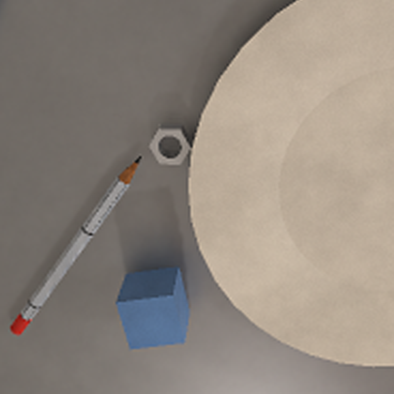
Prompt: Quick one: depth of the nut @ x=163, y=153 (mm)? Answer in JSON.
Response: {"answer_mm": 360}

Prompt: the camera and the pencil @ x=73, y=247 less than 310 millimeters apart? Answer in JSON.
Response: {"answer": false}

Prompt: Could you tell me how far apart the cube @ x=153, y=309 and the nut @ x=163, y=153 really are (mm)? Answer in JSON.
Response: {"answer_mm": 87}

Prompt: Work out how far the spot at x=313, y=275 is from the camera's viewpoint. Use mm. Answer in JSON.
Response: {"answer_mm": 383}

Prompt: Where along the depth axis is the cube @ x=153, y=309, counting from the camera (mm)? Answer in JSON.
Response: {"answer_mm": 369}

Prompt: What's the depth to the spot at x=273, y=20 (mm)? Answer in JSON.
Response: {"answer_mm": 321}

Prompt: How far from the pencil @ x=73, y=247 is the spot at x=311, y=364 (mm)? Answer in JSON.
Response: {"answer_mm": 169}

